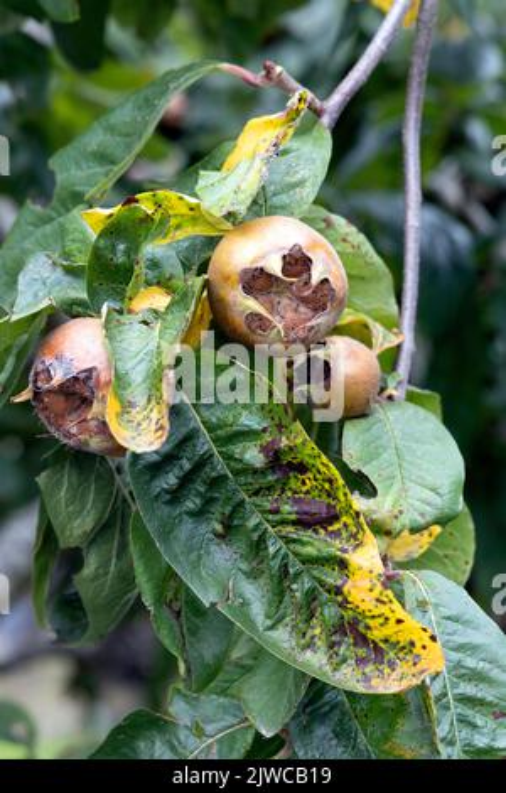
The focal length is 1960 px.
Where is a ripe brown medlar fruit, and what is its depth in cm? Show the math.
Pixel: (275, 282)
Edges: (209, 269), (344, 297)
Size in pixels = √((344 - 209)² + (297 - 269)²) = 138 px
Real size ≈ 4.2 cm
Distance = focal length × real size / size in pixels = 1960 × 4.2 / 138 = 59.7 cm
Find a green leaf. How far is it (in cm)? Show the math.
Pixel: (275, 545)
Edges: (171, 414), (403, 684)
Size in pixels = √((403 - 171)² + (684 - 414)²) = 356 px
Real size ≈ 10.9 cm
Distance = focal length × real size / size in pixels = 1960 × 10.9 / 356 = 60.0 cm
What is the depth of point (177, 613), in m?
0.620
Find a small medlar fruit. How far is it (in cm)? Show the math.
Pixel: (75, 387)
Edges: (66, 323), (85, 451)
Size in pixels = √((85 - 66)² + (451 - 323)²) = 129 px
Real size ≈ 3.9 cm
Distance = focal length × real size / size in pixels = 1960 × 3.9 / 129 = 59.3 cm
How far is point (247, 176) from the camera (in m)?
0.603
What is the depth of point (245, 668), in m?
0.637
